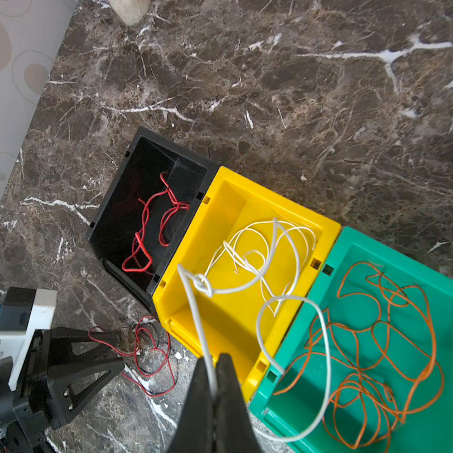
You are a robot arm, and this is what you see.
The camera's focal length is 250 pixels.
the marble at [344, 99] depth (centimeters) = 29
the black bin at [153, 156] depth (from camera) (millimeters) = 323
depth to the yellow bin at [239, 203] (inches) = 12
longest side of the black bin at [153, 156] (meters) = 0.18
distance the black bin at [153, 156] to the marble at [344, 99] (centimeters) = 23
